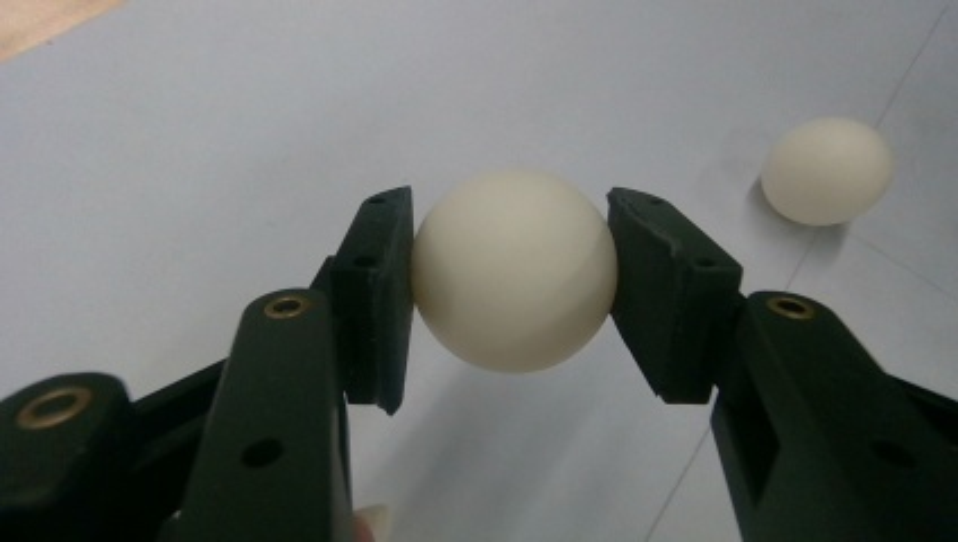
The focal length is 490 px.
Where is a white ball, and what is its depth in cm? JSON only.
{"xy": [514, 272], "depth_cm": 9.5}
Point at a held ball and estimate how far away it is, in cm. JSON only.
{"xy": [825, 170], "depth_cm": 17.0}
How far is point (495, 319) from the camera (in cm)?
9.6
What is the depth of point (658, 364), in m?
0.089
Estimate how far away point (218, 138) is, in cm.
19.3
